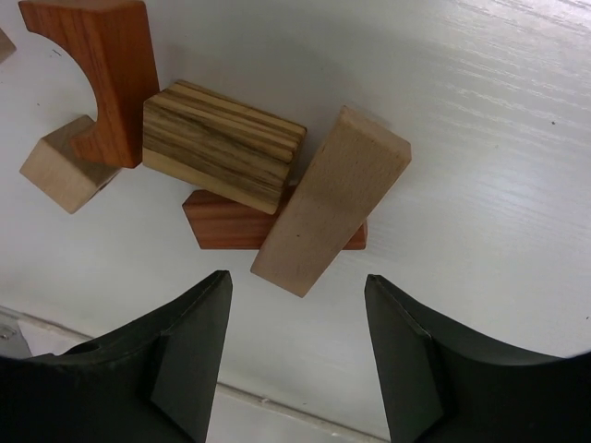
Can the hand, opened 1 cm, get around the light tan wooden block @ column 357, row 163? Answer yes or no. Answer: No.
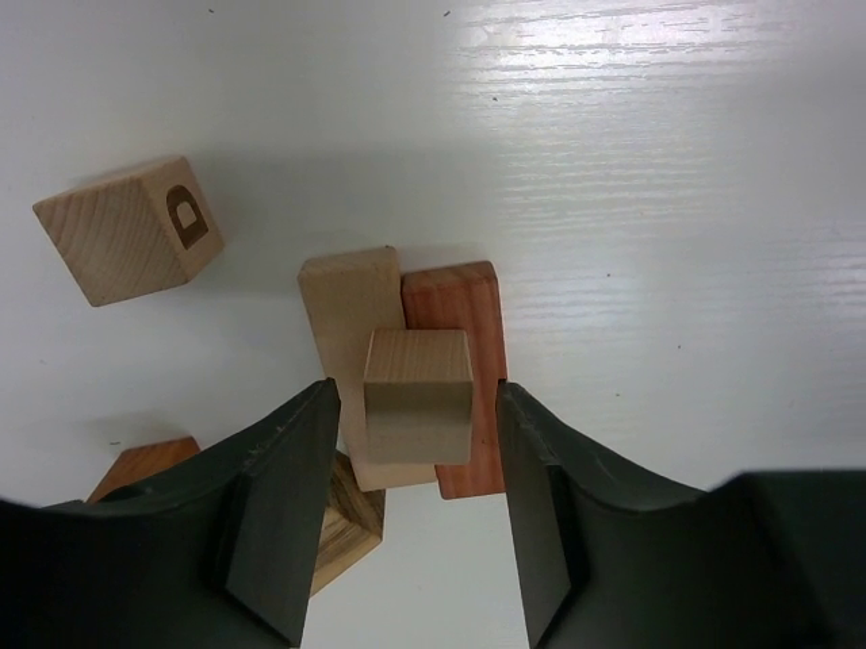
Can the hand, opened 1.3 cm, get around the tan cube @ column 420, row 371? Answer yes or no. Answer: No.
